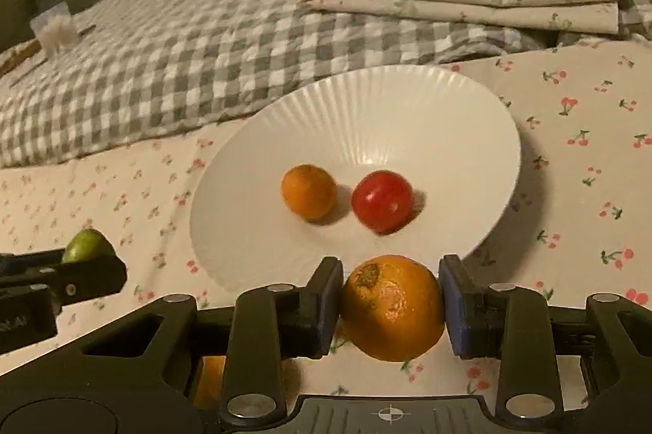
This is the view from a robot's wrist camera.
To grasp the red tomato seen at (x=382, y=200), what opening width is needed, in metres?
0.036 m
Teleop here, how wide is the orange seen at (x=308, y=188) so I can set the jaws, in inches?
1.5 in
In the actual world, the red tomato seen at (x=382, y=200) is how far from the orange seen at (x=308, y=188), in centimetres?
5.2 cm
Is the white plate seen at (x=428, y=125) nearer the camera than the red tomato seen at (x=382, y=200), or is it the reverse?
The red tomato
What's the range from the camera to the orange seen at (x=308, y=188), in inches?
11.7 in
